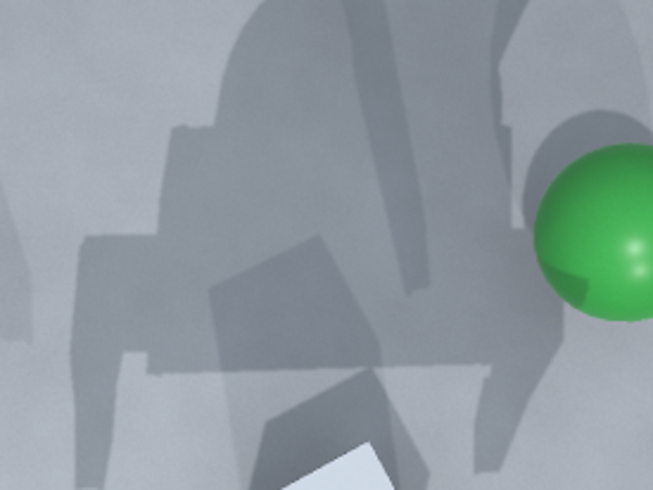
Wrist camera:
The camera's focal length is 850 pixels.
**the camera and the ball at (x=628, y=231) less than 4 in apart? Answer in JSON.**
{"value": false}

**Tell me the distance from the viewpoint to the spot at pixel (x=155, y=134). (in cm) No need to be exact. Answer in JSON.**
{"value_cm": 23}

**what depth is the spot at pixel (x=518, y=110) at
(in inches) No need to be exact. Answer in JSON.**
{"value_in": 9}

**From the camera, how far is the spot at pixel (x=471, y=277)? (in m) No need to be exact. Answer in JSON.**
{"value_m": 0.22}

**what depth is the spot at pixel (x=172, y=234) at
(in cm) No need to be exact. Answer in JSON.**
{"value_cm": 22}

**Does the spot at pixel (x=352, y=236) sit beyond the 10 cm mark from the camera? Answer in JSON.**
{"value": true}

